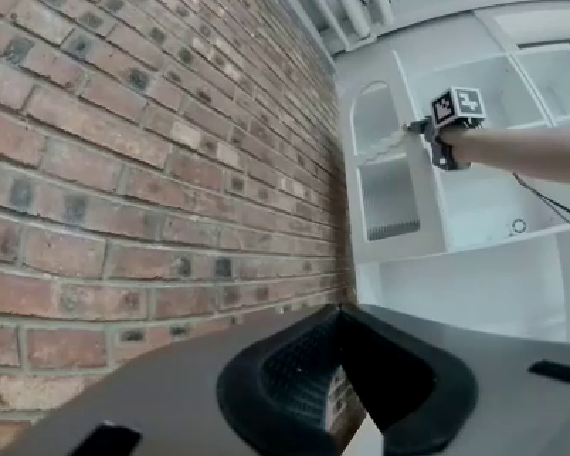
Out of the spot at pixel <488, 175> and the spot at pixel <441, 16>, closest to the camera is the spot at pixel <488, 175>.
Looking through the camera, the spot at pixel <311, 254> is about 0.673 m away.
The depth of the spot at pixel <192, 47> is 0.381 m.
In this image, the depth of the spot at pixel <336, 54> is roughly 1.219 m.
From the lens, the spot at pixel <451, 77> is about 0.511 m away.
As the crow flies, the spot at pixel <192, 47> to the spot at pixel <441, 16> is 1.531 m.
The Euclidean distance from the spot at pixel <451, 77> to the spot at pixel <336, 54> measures 1.023 m.
